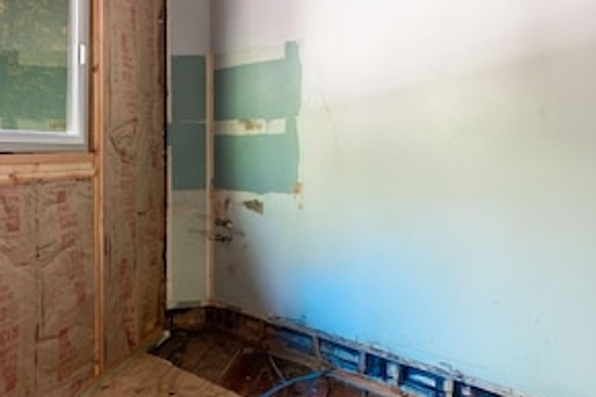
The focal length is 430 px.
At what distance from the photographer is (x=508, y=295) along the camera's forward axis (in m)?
1.91

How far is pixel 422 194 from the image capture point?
2078 mm

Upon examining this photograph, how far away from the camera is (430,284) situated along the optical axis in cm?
210

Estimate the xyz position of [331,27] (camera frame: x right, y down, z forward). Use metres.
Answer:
(0.17, -0.93, 2.25)

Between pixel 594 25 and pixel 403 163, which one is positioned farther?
pixel 403 163

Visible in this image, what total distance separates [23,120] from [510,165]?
6.86ft

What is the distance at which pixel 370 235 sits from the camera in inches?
89.0

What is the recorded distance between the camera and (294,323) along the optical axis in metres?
2.58

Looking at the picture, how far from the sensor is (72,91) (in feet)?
6.61

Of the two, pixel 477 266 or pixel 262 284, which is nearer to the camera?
pixel 477 266

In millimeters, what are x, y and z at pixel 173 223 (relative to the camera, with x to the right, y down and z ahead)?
(-825, 139, 2836)

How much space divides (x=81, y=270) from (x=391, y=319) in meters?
1.52

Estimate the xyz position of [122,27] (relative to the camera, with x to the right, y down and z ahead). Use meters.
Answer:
(-0.95, -0.93, 2.21)

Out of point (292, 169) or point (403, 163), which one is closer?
point (403, 163)

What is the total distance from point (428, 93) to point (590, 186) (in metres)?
0.73

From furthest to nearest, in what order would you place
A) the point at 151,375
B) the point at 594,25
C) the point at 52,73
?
the point at 151,375 > the point at 52,73 > the point at 594,25

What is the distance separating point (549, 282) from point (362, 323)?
903 mm

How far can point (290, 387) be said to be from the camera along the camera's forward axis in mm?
2330

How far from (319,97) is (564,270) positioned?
136cm

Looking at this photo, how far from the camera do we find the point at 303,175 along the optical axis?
8.07 ft

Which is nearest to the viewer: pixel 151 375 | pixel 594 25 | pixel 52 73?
pixel 594 25

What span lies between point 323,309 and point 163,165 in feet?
4.31

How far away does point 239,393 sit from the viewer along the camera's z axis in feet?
7.37
